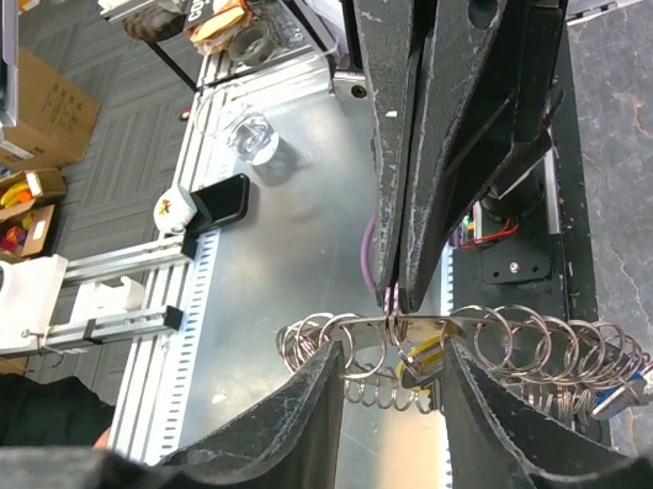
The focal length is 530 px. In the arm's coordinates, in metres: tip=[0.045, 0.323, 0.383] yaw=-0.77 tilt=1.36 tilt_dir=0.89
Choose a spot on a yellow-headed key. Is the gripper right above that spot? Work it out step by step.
Yellow-headed key: pixel (423, 357)
Where the gripper would land: (415, 371)
Gap right in the image ≈ 0.003 m
Gap up in the image ≈ 0.004 m
Image right, in the arm's axes = (cos(yaw), sin(yaw)) = (cos(-0.77), sin(-0.77)) = (0.718, -0.696)
Image up, in the arm's axes = (-sin(yaw), cos(yaw)) = (0.696, 0.718)
Move = gap right * image right + gap up * image up = 0.003 * (0.718, -0.696) + 0.004 * (0.696, 0.718) = (0.005, 0.001) m
Goal = tip + move = (0.045, 0.323) + (0.005, 0.001) = (0.050, 0.324) m
Length of the move = sqrt(0.005^2 + 0.001^2) = 0.005 m
Lined up (within 0.02 m)? 0.005 < 0.02, so yes
